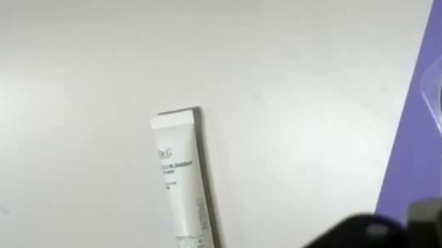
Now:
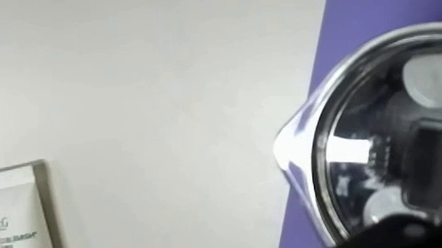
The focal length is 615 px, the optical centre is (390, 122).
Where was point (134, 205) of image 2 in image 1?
[270, 144]
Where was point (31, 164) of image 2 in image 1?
[191, 109]
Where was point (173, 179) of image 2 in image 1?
[303, 125]
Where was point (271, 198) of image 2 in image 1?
[380, 141]
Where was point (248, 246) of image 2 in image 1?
[359, 180]
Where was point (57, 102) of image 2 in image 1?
[216, 60]
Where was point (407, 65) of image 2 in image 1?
out of view
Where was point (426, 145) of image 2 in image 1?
out of view
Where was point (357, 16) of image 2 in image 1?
out of view
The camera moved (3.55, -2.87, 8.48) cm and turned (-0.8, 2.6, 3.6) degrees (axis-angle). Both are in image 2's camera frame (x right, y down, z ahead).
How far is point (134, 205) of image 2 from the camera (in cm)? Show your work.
Same point in image 1: (270, 144)
Lens distortion: small
Corrected for the turn = (270, 144) rotated by (0.8, -2.6, -3.6) degrees = (242, 144)
Disparity in x = 242 − 134 = 108 px
Pixels from centre = 242 − 390 = -148 px
Depth = (focal length × move right − pixels from centre × move ahead) / disparity = (615 × 3.55 − (-148) × 8.48) / 108 = (2183.25 − (-1255.04)) / 108 = 3438.29 / 108 = 31.8 cm
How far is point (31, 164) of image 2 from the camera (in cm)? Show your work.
Same point in image 1: (191, 109)
Lens distortion: small
Corrected for the turn = (191, 109) rotated by (0.8, -2.6, -3.6) degrees = (159, 114)
Disparity in x = 159 − 31 = 128 px
Pixels from centre = 159 − 390 = -231 px
Depth = (focal length × move right − pixels from centre × move ahead) / disparity = (615 × 3.55 − (-231) × 8.48) / 128 = (2183.25 − (-1958.88)) / 128 = 4142.13 / 128 = 32.4 cm
